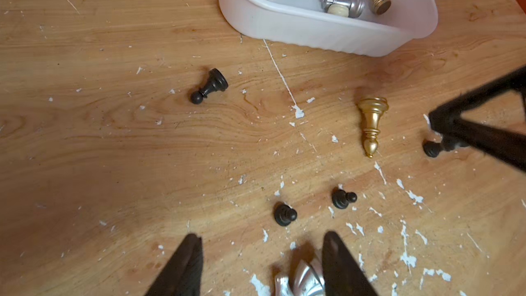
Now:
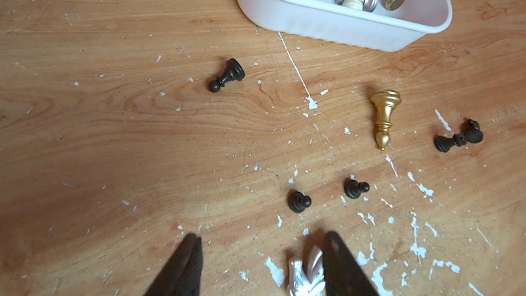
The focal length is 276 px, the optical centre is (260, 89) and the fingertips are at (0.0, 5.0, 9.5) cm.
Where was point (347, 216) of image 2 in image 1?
[335, 227]
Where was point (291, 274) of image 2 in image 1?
[277, 291]
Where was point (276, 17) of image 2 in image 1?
[260, 25]
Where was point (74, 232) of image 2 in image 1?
[47, 256]
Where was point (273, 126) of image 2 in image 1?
[258, 136]
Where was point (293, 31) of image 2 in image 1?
[278, 38]
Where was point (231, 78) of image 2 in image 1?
[214, 89]
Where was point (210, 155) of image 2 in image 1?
[192, 169]
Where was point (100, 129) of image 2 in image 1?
[76, 147]
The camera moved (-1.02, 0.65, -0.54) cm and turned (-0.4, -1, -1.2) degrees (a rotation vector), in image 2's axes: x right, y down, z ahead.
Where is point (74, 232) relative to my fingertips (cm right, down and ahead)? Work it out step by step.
Match in image 1: (47, 256)
Lens distortion: small
Corrected for the turn = (47, 256) rotated by (0.4, 1, 1.2) degrees = (52, 247)
Parallax in x = 52 - 74 = -22 px
Pixels from centre = 52 - 260 = -208 px
Depth = (focal length · move right - pixels from centre · move ahead) / parallax = (276 · (-1.02) - (-208) · (-0.54)) / (-22) = (-281.52 - 112.32) / (-22) = -393.84 / (-22) = 17.9 cm
Right of the camera ≈ -12.1 cm
Down from the camera ≈ 8.7 cm
From the fingertips = (right, down, depth) - fingertips = (-12.1, 8.7, 17.9) - (0.0, 5.0, 9.5) = (-12.1, 3.7, 8.4) cm
Is that point where the fingertips would close? no
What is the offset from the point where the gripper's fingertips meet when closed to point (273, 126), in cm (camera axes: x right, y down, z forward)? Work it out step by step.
Match in image 1: (258, 136)
Lens distortion: small
Corrected for the turn = (258, 136) rotated by (0.4, 1, 1.2) degrees = (262, 134)
Parallax in x = 262 - 273 = -11 px
Pixels from centre = 262 - 260 = 2 px
Depth = (focal length · move right - pixels from centre · move ahead) / parallax = (276 · (-1.02) - 2 · (-0.54)) / (-11) = (-281.52 - (-1.08)) / (-11) = -280.44 / (-11) = 25.5 cm
Right of the camera ≈ 1.2 cm
Down from the camera ≈ 3.2 cm
From the fingertips = (right, down, depth) - fingertips = (1.2, 3.2, 25.5) - (0.0, 5.0, 9.5) = (1.2, -1.8, 16.0) cm
Is that point where the fingertips would close? no
